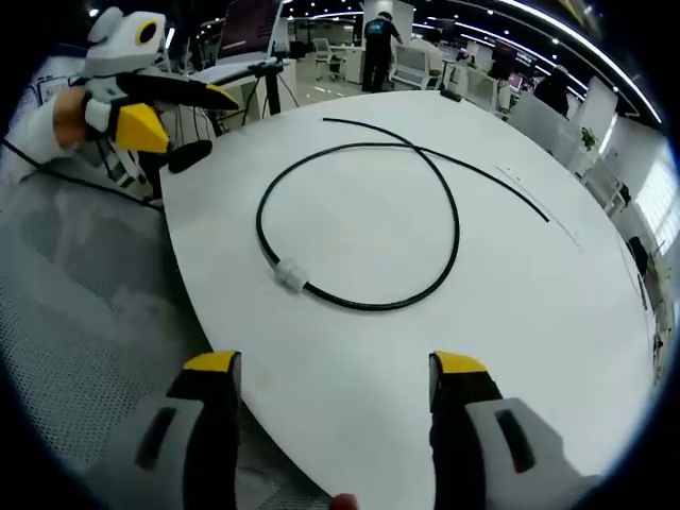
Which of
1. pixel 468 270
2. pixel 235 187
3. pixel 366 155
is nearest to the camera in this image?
pixel 468 270

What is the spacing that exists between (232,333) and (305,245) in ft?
0.389

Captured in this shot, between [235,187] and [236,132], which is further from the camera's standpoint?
[236,132]

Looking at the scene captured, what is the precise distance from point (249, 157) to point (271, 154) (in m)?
0.041

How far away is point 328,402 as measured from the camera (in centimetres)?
15.5

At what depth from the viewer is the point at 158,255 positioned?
0.222 metres

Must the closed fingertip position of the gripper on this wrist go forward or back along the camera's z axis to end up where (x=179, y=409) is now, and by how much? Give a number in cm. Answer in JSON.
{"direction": "back", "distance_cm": 8.3}

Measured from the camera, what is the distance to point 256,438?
13.1 cm

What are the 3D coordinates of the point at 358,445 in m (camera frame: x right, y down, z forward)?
(0.015, 0.153, 0.132)

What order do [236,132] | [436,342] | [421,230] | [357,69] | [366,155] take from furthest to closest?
[357,69] → [236,132] → [366,155] → [421,230] → [436,342]

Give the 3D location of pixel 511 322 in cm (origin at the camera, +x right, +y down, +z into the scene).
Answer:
(19.5, 7.5, 19.1)

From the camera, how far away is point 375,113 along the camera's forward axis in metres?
0.471

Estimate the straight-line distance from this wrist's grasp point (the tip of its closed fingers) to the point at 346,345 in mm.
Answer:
60

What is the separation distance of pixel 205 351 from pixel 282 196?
0.213 m

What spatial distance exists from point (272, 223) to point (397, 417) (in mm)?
242

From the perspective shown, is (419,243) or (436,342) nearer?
(436,342)

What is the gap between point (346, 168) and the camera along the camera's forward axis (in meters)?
0.323

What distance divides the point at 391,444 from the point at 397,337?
3.93 inches

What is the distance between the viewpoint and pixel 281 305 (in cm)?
20.2

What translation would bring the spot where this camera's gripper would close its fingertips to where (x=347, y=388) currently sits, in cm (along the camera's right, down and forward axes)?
(0.3, 4.7, 3.6)

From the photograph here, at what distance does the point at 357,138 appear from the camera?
1.251 feet

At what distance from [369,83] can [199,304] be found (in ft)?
12.040

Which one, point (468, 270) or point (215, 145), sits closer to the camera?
point (468, 270)

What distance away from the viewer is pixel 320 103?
50.0 cm

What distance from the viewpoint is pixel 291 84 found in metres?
1.569

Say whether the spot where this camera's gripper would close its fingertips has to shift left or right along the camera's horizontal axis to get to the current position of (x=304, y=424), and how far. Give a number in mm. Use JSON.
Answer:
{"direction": "left", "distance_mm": 33}

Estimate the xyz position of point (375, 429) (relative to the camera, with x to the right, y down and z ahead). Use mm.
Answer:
(29, 142, 141)
